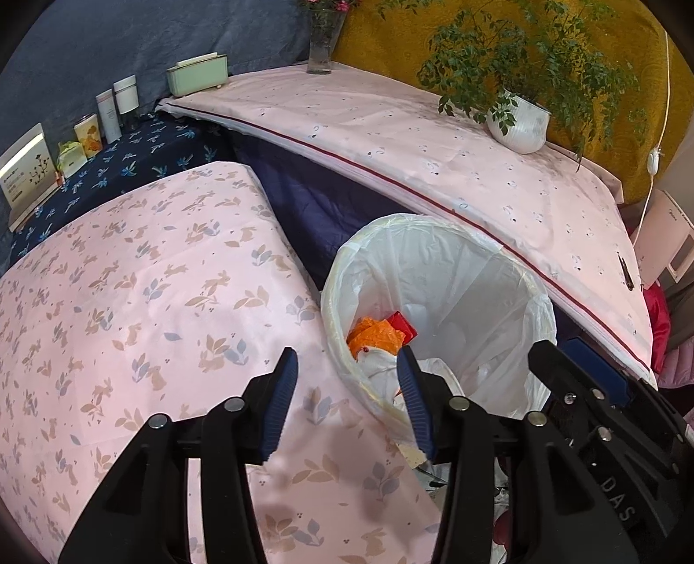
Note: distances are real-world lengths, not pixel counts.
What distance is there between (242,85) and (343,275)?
805 mm

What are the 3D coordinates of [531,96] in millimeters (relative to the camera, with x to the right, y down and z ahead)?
(474, -474, 447)

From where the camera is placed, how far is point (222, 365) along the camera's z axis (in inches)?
7.81

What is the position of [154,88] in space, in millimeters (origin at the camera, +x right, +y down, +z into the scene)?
(-661, -664, 564)

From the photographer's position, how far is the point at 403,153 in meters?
0.36

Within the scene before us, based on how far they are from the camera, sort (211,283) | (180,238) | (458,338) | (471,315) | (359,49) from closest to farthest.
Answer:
(211,283) → (180,238) → (471,315) → (458,338) → (359,49)

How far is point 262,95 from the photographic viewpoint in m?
0.56

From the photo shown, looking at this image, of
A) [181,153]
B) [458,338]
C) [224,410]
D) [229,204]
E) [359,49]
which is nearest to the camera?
[224,410]

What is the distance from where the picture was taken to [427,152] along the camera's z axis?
0.40m

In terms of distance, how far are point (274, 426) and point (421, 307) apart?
370mm

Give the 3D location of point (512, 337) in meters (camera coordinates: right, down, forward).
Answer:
(0.201, 0.067, 0.280)

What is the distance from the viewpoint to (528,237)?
287 mm

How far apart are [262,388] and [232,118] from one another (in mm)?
567

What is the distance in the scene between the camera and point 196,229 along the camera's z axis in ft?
0.94

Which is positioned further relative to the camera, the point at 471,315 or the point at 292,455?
the point at 471,315

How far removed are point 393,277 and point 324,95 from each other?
52.9 centimetres

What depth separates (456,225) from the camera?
30.6cm

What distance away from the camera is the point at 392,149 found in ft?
1.20

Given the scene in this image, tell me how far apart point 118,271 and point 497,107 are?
76.0cm

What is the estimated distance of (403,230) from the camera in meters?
0.31

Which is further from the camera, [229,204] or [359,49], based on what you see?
[359,49]

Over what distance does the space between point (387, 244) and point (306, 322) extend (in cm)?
14.7

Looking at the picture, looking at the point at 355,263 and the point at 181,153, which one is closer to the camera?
the point at 355,263
